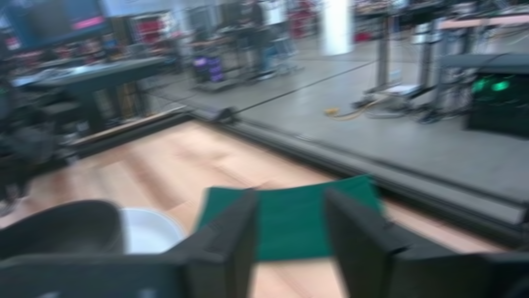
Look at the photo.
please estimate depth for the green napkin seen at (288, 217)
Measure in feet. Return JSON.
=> {"answer_ft": 1.1}
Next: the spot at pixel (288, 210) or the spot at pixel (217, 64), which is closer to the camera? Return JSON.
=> {"answer": "spot at pixel (288, 210)"}
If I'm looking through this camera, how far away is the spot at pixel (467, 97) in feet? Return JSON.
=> {"answer_ft": 8.3}
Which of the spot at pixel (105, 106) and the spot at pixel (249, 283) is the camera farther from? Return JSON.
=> {"answer": "spot at pixel (105, 106)"}
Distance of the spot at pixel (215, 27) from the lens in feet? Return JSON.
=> {"answer_ft": 14.4}
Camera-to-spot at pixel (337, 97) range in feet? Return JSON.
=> {"answer_ft": 11.0}
